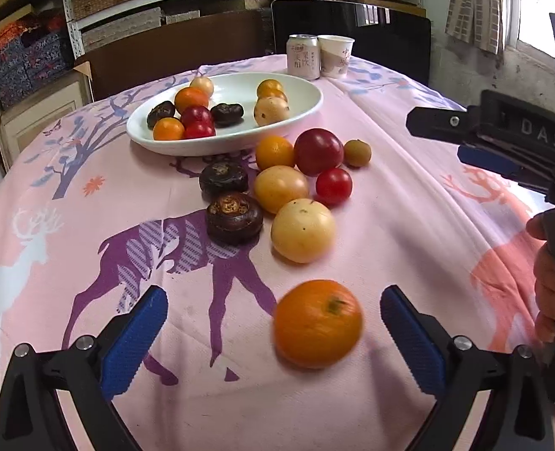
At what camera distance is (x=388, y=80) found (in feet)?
1.365

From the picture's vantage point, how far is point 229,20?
88.3cm

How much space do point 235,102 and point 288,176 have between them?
23.6cm

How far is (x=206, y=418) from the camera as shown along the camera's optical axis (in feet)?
0.342

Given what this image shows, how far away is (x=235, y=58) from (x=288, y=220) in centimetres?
116.0

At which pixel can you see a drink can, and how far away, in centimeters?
(303, 56), 40.6 centimeters

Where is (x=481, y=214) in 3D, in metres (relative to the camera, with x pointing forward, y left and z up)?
(0.189, -0.191, 0.008)

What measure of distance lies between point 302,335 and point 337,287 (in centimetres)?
2.8

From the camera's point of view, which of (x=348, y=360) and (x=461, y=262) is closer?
(x=348, y=360)

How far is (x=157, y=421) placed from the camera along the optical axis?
0.328 ft

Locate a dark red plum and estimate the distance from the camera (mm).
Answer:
(318,151), 197 mm

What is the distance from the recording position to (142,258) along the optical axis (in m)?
0.177

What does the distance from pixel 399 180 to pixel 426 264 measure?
9.6 centimetres

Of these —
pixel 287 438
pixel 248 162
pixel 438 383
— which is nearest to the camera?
pixel 438 383

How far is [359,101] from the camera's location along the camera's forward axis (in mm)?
354

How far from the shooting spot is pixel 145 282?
16.3 centimetres

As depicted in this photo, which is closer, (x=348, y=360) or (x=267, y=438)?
(x=267, y=438)

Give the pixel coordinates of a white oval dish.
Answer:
(302, 109)

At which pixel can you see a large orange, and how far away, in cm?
(318, 323), 10.8 cm

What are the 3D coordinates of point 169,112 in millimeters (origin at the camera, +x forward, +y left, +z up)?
(290, 139, 145)

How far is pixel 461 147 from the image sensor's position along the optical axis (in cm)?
17.8

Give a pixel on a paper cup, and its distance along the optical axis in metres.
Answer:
(335, 55), 0.411 metres
